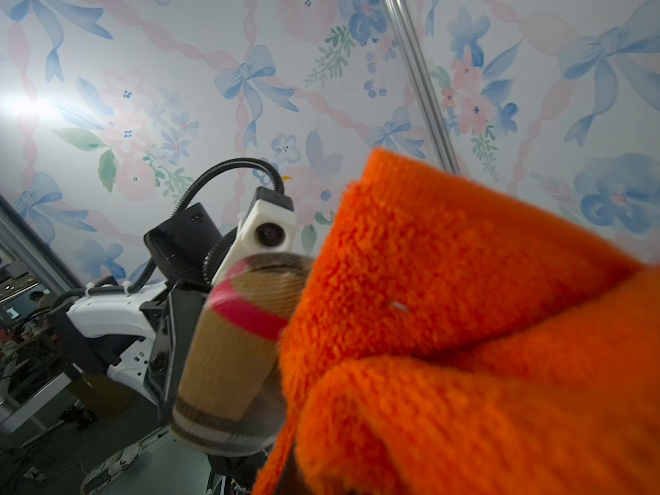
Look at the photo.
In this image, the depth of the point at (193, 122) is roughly 65.0 centimetres.
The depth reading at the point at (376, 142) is 76.6 centimetres.
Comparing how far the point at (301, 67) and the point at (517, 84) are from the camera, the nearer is the point at (517, 84).
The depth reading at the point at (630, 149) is 41.3 centimetres.
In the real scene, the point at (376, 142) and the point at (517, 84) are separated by 33.7 centimetres, point to point.
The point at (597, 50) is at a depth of 39.5 centimetres.
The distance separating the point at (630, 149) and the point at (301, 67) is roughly 65.3 centimetres.
